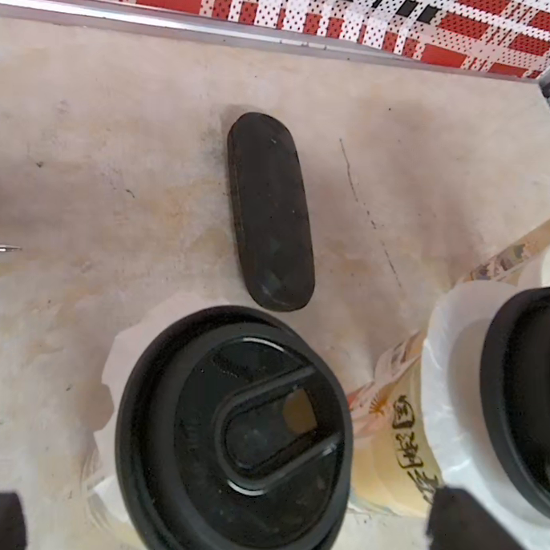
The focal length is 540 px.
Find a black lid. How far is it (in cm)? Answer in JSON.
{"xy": [236, 413], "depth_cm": 17.9}
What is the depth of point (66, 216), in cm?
38.6
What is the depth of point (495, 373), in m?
0.21
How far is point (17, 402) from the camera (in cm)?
32.3
